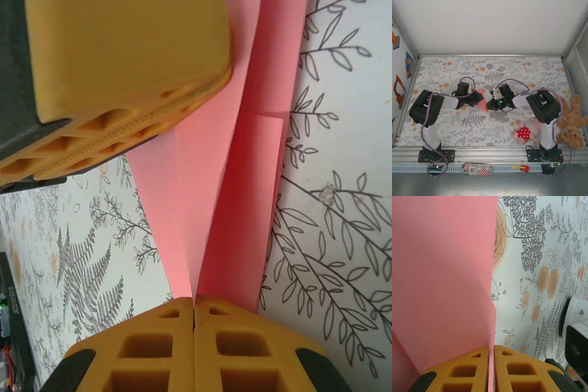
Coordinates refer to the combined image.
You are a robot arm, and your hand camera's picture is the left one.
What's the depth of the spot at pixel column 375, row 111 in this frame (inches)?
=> I'd estimate 2.4 in.
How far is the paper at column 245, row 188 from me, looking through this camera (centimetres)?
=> I'd estimate 8.4 cm.
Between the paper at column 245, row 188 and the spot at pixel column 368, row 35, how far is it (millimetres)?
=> Somewhere around 42 mm.
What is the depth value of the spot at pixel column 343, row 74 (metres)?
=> Roughly 0.065 m.
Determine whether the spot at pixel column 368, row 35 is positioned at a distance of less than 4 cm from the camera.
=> No.
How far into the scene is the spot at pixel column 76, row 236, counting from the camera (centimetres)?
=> Somewhere near 19.9 cm.
